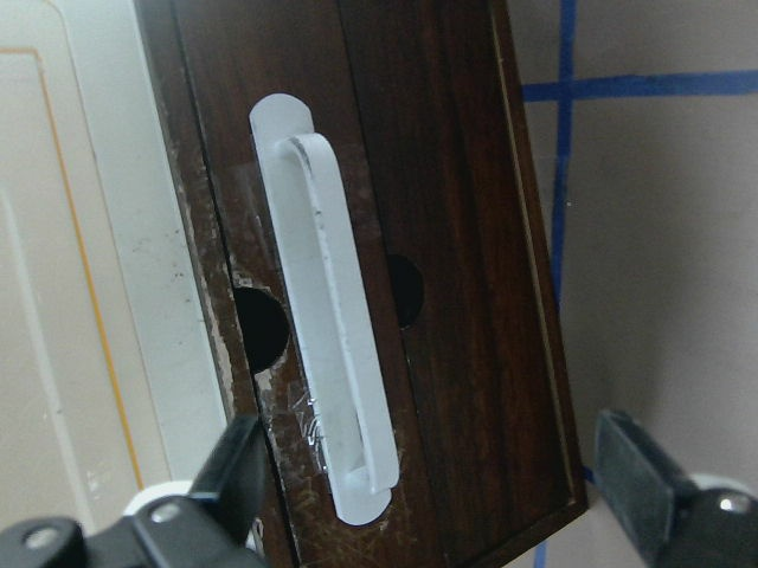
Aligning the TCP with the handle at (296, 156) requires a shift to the left.
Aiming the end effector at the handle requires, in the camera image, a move up.
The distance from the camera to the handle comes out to 24cm.
